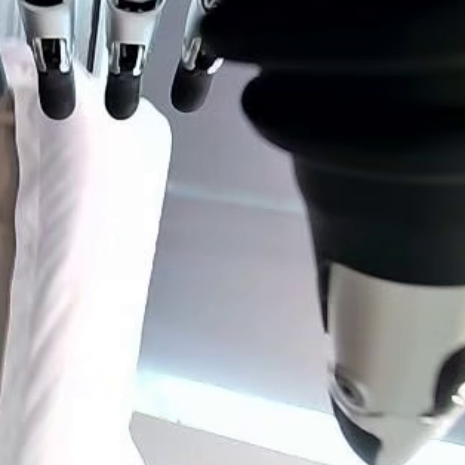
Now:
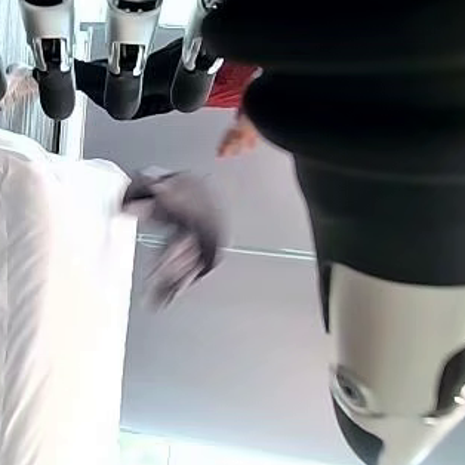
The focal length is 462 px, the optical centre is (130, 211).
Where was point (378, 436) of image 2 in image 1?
on the gripper
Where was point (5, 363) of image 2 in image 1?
[33, 284]
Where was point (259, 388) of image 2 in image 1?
[276, 338]
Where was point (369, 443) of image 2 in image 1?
on the gripper
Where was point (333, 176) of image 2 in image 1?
on the gripper
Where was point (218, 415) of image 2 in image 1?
[233, 360]
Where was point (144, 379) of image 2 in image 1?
[162, 321]
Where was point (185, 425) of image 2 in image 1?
[200, 368]
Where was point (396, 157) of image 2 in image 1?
on the gripper
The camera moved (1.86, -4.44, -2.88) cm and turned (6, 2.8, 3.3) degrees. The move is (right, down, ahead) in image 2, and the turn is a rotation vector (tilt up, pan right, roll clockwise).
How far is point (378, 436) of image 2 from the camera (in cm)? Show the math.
In image 1: it moves with the camera, so can't triangulate
Depth by eye ~ 11.7 cm
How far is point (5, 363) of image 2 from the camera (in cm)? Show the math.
In image 1: (33, 284)
Lens distortion: small
With the camera's turn undone = (33, 284) rotated by (-6, -2.8, -3.3) degrees = (13, 342)
Disparity in y = 342 - 363 = -21 px
Pixels from centre = 342 - 211 = 131 px
Depth = (focal length * move down - pixels from centre * move ahead) / disparity = (462 * (-4.44) - 131 * (-2.88)) / (-21) = (-2051.28 - (-377.28)) / (-21) = -1674 / (-21) = 79.7 cm
